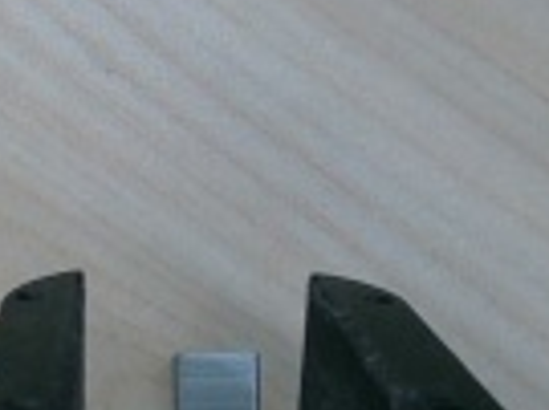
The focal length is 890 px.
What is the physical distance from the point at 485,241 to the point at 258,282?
0.04m

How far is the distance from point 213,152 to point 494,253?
49 mm

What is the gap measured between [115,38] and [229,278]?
4.6 cm

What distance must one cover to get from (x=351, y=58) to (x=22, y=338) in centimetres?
9.2

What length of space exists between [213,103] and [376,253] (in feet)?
0.12

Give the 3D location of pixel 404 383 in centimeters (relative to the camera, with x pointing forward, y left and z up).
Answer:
(7.9, -1.1, -1.6)

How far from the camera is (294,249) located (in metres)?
0.15

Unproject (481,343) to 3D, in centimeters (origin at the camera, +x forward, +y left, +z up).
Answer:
(14.8, -3.3, -2.3)

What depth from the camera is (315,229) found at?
0.15 meters

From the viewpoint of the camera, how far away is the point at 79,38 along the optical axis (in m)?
0.15

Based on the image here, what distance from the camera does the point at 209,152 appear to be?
150 mm

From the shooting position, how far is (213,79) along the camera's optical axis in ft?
0.50

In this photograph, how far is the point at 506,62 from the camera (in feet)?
0.53

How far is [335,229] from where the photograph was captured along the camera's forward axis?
15.0 centimetres

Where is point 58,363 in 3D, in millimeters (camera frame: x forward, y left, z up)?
(78, 20, -14)

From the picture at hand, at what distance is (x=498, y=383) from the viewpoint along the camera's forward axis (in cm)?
14.7

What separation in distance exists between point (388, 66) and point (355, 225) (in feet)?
0.09

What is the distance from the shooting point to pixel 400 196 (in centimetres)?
15.2
